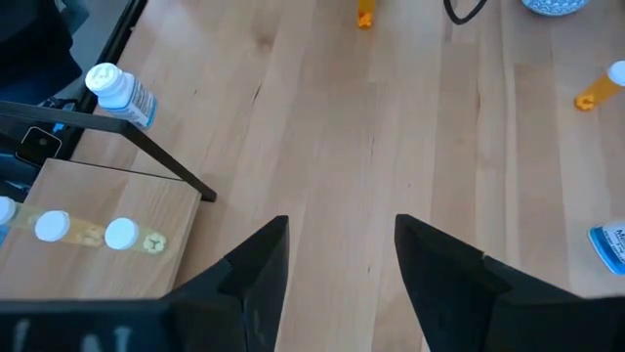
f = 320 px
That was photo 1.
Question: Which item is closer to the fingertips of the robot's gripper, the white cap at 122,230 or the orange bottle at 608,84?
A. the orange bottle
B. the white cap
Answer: B. the white cap

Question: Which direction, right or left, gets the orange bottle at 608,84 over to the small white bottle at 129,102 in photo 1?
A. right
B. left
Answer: B. left

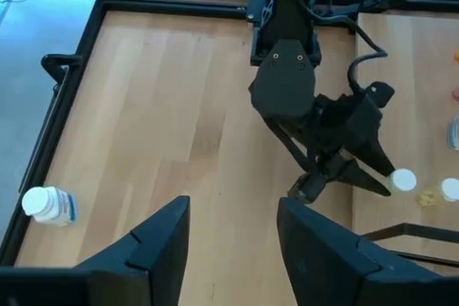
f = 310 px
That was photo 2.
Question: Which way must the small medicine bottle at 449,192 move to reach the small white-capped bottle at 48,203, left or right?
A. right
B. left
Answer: B. left

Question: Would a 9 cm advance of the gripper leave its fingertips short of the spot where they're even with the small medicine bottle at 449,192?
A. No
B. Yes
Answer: B. Yes

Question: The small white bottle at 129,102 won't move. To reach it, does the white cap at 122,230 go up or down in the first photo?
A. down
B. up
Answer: B. up

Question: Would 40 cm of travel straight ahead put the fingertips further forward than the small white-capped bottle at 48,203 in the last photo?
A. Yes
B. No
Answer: A. Yes

